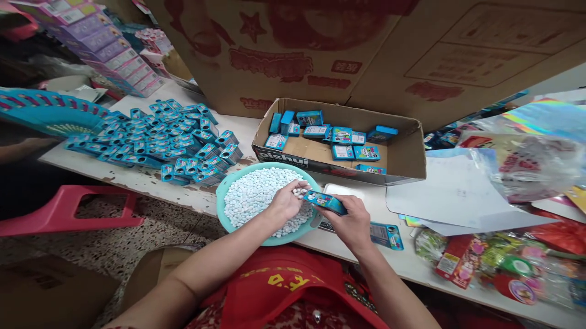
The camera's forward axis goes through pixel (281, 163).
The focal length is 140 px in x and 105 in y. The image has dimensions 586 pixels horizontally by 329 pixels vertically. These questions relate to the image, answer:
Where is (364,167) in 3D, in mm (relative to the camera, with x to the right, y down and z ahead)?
(317, 21, 554)

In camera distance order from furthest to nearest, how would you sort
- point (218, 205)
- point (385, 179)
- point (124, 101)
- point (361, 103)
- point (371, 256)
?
point (124, 101)
point (385, 179)
point (361, 103)
point (218, 205)
point (371, 256)

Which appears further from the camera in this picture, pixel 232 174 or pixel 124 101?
pixel 124 101

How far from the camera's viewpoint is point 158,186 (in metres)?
0.549

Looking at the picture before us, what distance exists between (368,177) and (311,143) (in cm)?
28.3

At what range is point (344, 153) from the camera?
581 mm

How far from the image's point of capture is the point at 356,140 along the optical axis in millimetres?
607

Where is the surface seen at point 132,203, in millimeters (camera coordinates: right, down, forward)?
(-1035, 369, 999)

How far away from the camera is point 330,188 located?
0.525 meters

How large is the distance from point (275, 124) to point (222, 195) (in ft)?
1.259

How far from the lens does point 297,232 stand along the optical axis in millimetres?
396

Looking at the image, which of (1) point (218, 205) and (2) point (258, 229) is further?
(1) point (218, 205)

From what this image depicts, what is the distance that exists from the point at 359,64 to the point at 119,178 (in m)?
0.946

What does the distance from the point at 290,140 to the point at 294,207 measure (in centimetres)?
40.8

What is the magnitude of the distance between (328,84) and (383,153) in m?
0.421

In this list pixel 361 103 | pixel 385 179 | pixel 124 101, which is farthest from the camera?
pixel 124 101

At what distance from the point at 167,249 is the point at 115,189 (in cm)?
74.3

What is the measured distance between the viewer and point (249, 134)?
2.267 feet

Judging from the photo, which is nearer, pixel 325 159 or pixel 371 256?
pixel 371 256

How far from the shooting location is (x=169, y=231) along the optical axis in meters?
1.060

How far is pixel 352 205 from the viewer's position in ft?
0.899

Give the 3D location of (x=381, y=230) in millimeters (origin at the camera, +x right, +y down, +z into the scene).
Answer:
(297, 266, 429)

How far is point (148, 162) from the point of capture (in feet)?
1.642
